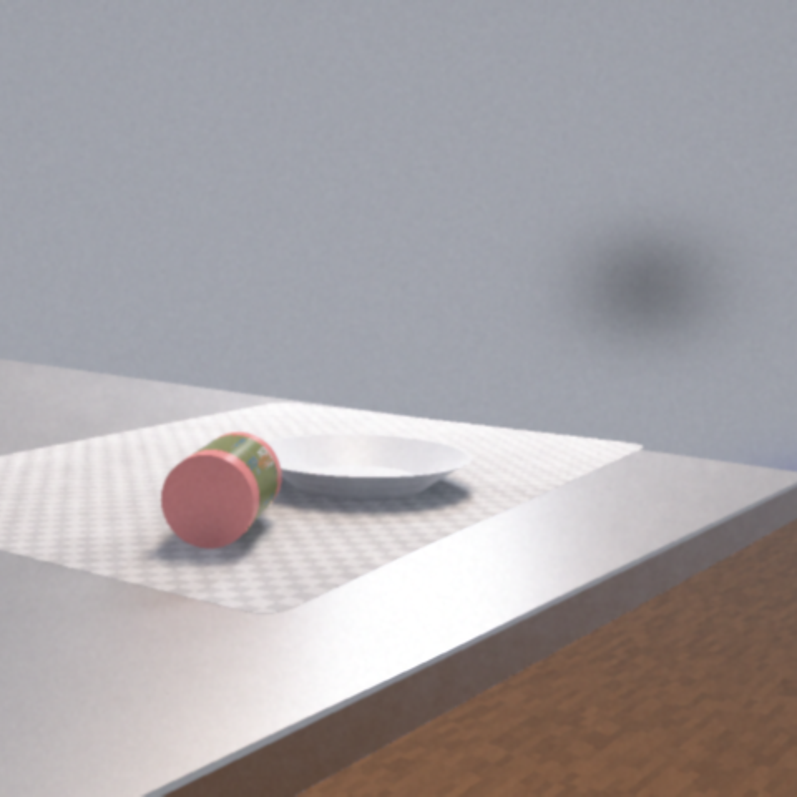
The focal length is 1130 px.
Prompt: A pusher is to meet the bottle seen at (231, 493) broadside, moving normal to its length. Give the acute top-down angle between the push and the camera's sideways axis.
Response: 6 deg

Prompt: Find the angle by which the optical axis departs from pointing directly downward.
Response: 82 deg

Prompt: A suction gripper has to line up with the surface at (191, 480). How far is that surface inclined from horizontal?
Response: 90 deg

